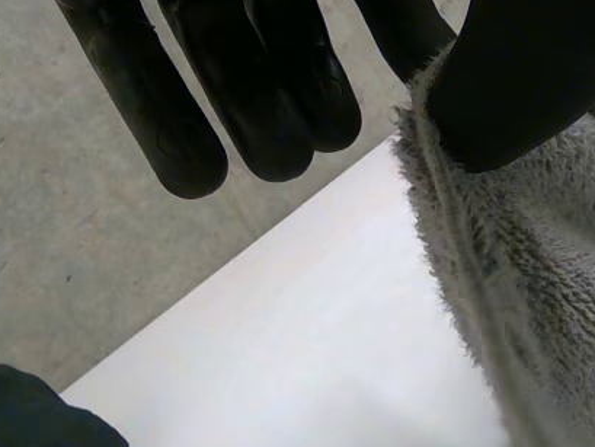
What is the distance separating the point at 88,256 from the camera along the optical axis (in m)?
0.668

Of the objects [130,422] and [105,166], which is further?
[105,166]

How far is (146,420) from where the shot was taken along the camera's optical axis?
0.501m

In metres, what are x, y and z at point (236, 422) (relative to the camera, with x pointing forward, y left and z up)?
(0.423, 0.043, -0.142)

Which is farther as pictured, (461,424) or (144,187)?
(144,187)

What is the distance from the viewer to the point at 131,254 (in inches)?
27.01

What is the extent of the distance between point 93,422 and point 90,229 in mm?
298

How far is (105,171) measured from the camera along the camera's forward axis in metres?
0.663

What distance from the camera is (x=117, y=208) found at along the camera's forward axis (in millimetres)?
674

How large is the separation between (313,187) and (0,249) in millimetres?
370

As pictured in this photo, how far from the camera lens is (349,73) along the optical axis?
767 mm

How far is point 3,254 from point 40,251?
0.113 ft

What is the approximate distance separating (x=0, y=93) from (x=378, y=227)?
0.417 m

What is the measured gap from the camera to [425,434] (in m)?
0.314

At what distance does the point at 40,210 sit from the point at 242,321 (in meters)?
0.263

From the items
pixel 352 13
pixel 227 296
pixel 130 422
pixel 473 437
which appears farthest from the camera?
pixel 352 13

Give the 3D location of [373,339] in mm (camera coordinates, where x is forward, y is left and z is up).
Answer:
(412, -55, -83)

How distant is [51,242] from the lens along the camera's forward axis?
65.1 centimetres

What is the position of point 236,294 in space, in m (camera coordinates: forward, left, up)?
(0.624, 0.064, -0.075)

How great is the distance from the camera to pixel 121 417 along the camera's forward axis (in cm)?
53.4

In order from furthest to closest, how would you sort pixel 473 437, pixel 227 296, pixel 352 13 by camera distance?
pixel 352 13 → pixel 227 296 → pixel 473 437

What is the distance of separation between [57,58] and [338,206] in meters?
0.350

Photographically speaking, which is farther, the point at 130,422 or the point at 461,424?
the point at 130,422
